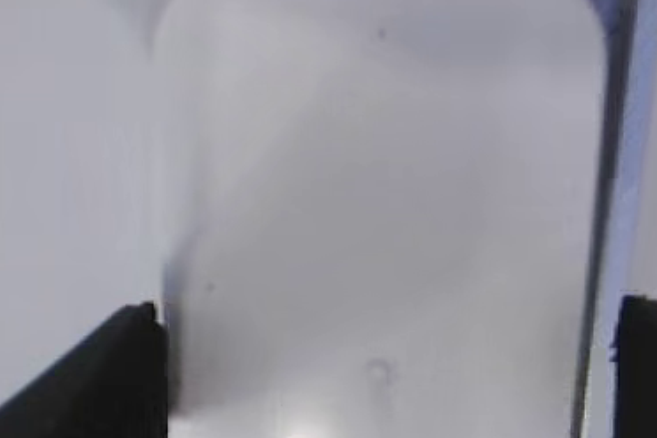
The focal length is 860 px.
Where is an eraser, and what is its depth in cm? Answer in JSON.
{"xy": [377, 138], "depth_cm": 12.2}
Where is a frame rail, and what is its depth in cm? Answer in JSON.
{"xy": [622, 138], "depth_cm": 16.3}
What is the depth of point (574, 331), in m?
0.133
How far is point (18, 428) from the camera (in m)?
0.085
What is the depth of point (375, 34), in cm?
11.9
